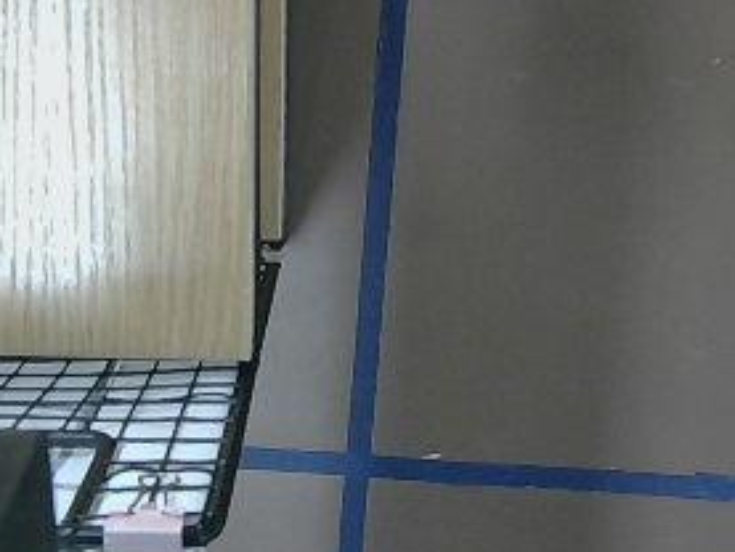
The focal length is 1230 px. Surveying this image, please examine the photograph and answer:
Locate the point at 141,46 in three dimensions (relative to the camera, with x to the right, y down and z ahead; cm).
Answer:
(-7.9, -8.0, 42.4)

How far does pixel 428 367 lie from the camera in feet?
1.617

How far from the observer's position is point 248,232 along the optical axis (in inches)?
17.81

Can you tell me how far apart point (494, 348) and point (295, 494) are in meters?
0.099

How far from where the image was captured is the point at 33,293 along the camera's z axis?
438mm

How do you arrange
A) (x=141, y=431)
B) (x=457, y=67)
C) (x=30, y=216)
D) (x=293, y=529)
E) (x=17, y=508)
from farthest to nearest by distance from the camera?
1. (x=293, y=529)
2. (x=457, y=67)
3. (x=30, y=216)
4. (x=141, y=431)
5. (x=17, y=508)

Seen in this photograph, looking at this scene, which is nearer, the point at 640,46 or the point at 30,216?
the point at 30,216

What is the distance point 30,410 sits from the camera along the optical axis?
16.17 inches

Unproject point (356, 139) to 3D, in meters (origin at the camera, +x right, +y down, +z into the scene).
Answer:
(-0.004, -0.053, 0.471)

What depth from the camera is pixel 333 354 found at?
489 millimetres

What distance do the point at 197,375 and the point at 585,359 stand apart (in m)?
0.154

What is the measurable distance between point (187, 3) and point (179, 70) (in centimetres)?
2.4

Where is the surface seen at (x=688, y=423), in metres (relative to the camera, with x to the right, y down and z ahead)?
(0.127, 0.058, 0.501)

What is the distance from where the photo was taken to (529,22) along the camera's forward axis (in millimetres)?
467

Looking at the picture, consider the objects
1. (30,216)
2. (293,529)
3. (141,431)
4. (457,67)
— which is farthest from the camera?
(293,529)

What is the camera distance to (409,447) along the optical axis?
1.639 feet

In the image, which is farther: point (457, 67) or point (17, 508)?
point (457, 67)

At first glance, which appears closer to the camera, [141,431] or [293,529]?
[141,431]

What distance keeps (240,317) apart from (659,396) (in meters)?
0.171

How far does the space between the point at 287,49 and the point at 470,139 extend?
7.9 cm

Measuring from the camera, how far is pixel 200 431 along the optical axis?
0.401 meters

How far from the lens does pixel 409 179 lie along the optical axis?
476 millimetres

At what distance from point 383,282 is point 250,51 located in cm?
10.7
